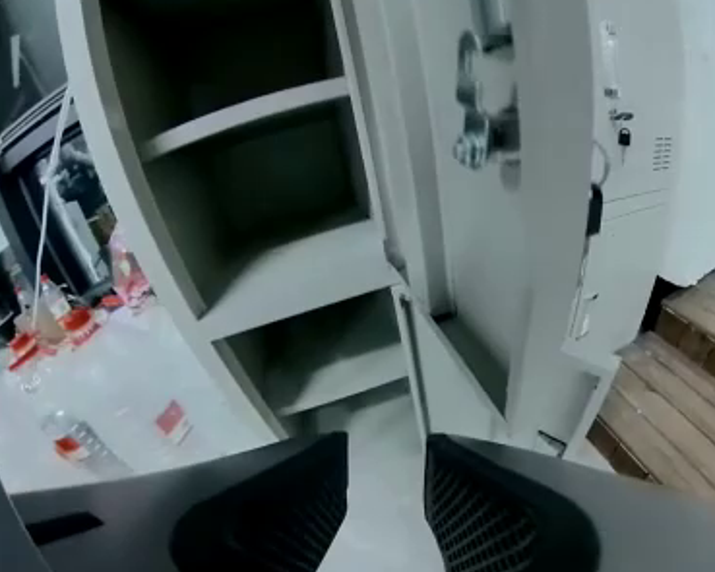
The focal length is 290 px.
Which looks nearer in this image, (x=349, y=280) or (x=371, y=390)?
(x=349, y=280)

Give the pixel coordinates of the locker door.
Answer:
(417, 175)

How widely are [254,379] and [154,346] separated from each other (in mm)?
276

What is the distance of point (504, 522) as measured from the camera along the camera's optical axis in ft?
0.180

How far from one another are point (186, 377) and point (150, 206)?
388 mm

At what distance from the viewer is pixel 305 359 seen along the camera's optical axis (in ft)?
1.968

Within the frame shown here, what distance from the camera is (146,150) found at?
0.285 metres

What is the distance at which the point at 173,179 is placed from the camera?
0.381 m

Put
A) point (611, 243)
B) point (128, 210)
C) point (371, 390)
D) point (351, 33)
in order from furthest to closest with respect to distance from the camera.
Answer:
point (371, 390)
point (611, 243)
point (128, 210)
point (351, 33)

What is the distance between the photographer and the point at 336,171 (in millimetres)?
674

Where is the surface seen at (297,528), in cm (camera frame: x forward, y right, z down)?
(7.2, -2.0, 7.2)

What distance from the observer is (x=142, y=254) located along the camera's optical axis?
0.945ft

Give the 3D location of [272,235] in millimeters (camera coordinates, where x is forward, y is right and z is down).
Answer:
(588, -174, -102)

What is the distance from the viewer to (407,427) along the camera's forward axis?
646 millimetres

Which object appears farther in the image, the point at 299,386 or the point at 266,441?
the point at 299,386

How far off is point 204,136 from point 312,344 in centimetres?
45.8

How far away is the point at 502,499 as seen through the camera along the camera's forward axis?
0.057m

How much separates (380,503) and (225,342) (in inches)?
17.79
